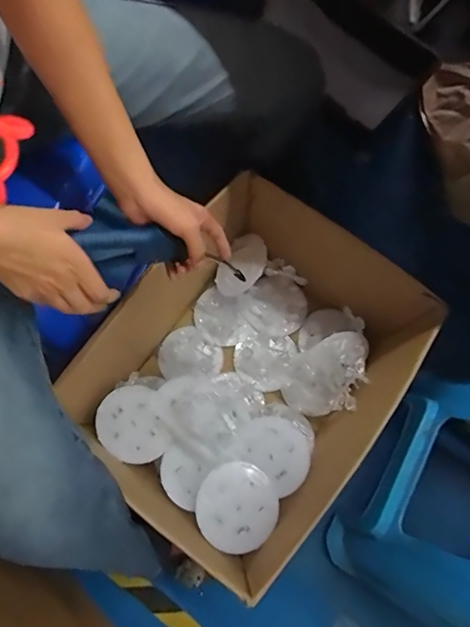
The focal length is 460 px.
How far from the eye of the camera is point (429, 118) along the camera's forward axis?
1105 millimetres

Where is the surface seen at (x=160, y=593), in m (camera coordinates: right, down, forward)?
(-0.147, 0.550, 0.909)

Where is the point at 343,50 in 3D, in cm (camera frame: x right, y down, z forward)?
(26.6, -64.5, 113.8)

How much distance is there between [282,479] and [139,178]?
550mm

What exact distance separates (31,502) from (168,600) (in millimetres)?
597

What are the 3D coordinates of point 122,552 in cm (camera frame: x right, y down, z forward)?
(-14.3, 30.6, 59.2)

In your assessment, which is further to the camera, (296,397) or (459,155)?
(459,155)

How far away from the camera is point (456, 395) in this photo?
0.739 m

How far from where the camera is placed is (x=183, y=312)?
38.05 inches

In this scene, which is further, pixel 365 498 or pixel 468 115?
pixel 468 115

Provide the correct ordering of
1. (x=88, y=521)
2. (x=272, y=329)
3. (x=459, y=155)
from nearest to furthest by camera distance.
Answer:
1. (x=88, y=521)
2. (x=272, y=329)
3. (x=459, y=155)

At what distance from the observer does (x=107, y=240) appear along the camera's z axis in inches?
18.11

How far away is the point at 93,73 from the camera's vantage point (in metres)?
0.398

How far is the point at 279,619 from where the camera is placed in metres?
0.907

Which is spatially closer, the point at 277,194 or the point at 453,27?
the point at 277,194

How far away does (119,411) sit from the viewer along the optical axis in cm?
78.1

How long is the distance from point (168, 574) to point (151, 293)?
0.531 metres

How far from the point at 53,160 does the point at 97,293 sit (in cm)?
21.3

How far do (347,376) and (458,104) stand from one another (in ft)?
2.488

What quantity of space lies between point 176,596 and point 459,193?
1.111m

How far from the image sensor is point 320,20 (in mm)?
1155

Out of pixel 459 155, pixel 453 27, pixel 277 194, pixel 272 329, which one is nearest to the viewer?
pixel 277 194

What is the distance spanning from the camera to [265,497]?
2.421 feet
